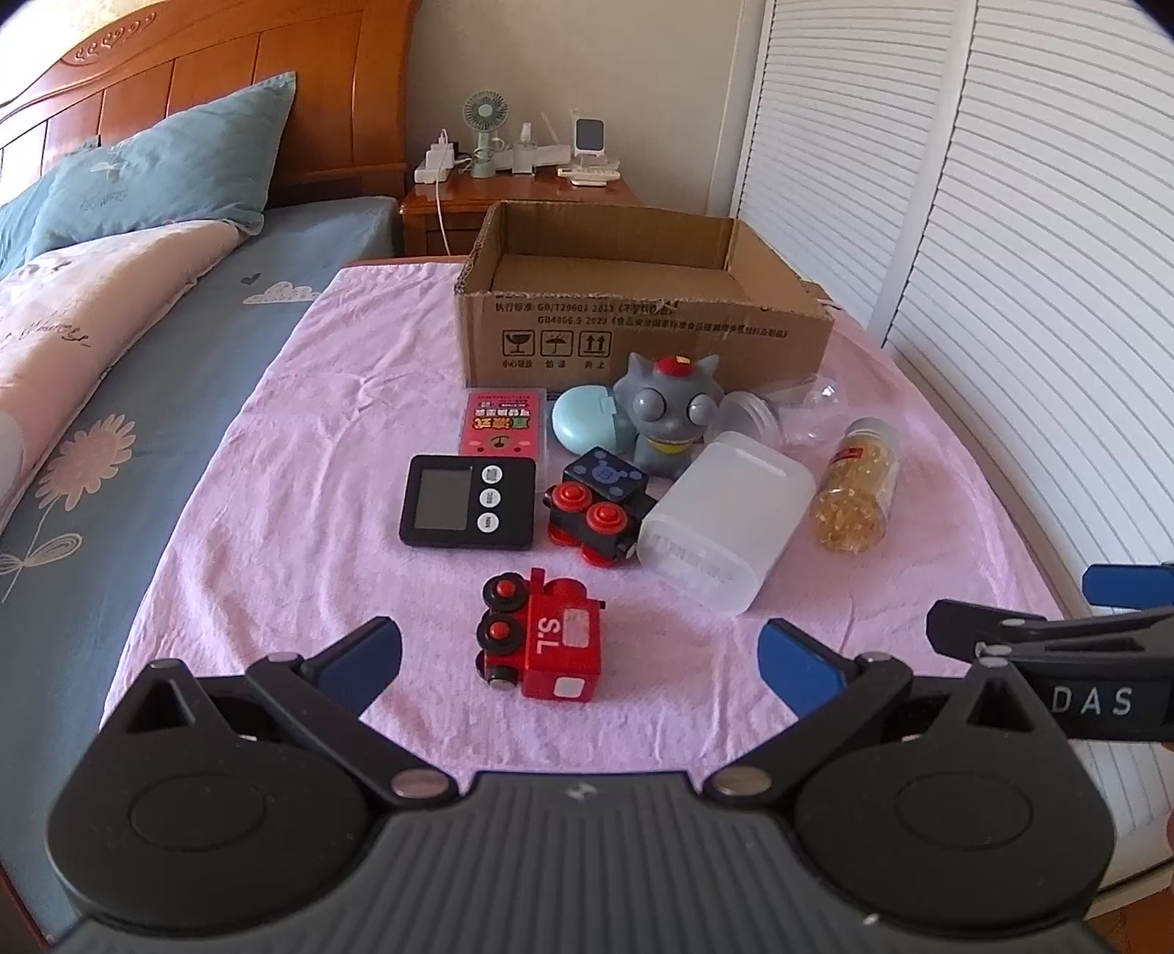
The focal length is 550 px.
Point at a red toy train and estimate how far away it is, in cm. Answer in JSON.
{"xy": [536, 630], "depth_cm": 21.0}
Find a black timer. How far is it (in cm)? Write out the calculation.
Pixel: (458, 501)
Opposite edges: (404, 499), (534, 504)
Span in pixels = √((534 − 404)² + (504 − 499)²) = 130 px
Physical span ≈ 6.9 cm
Depth = focal length × physical span ÷ span in pixels = 550 × 6.9 ÷ 130 = 29.2 cm
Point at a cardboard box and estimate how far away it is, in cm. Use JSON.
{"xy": [642, 263], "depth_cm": 53.6}
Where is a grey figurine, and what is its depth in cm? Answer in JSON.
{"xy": [670, 398], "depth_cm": 28.2}
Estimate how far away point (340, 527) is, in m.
0.277
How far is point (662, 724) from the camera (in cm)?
21.3
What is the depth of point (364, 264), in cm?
53.4
